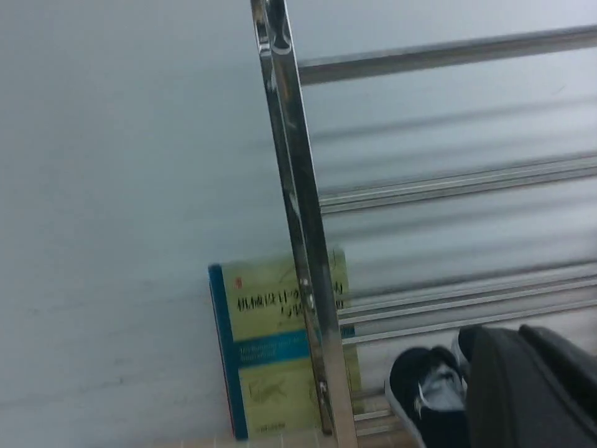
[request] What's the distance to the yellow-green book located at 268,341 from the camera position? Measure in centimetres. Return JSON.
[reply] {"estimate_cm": 79.1}
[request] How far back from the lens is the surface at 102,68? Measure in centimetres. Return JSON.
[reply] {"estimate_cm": 73.4}
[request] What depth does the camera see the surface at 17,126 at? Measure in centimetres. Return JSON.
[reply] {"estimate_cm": 73.8}
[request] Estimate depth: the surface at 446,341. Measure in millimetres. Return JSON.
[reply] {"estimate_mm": 787}
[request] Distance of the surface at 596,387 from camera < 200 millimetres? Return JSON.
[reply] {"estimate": true}
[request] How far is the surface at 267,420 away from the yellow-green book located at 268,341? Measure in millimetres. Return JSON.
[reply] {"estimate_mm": 115}
